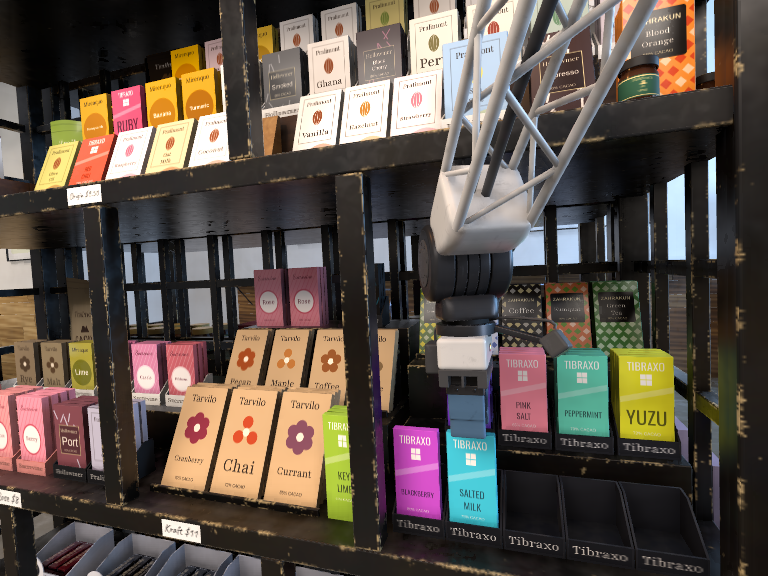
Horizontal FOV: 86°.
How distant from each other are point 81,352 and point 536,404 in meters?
0.985

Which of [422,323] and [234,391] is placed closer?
[234,391]

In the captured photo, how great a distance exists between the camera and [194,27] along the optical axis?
1025mm

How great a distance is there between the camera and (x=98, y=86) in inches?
51.54

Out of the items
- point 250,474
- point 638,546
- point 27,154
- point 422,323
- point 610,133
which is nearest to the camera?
point 610,133

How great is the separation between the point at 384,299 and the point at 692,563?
2.006ft

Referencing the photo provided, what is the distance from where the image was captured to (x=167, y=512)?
61.7 centimetres

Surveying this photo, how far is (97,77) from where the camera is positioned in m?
1.288

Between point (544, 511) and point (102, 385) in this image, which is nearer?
point (544, 511)

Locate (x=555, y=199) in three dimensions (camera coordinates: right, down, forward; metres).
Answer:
(0.324, -0.167, 0.779)

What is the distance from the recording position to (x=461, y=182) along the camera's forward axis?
15.61 inches

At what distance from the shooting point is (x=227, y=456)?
2.205 feet

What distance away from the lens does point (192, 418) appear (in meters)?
0.720

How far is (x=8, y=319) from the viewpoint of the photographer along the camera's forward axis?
4.271 m

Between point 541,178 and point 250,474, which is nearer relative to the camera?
point 541,178

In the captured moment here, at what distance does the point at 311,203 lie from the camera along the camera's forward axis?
694 mm

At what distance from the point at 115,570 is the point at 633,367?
1.288 meters

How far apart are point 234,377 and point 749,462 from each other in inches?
30.86

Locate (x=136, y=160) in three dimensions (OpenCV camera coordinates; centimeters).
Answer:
(-42.4, -21.9, 70.7)

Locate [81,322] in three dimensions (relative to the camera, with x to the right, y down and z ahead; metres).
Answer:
(-0.819, 0.093, 1.117)

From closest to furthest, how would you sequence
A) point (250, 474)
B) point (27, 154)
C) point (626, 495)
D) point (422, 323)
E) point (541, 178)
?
point (541, 178), point (626, 495), point (250, 474), point (422, 323), point (27, 154)

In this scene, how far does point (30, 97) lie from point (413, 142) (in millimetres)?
1471

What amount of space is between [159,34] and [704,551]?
143.6 centimetres
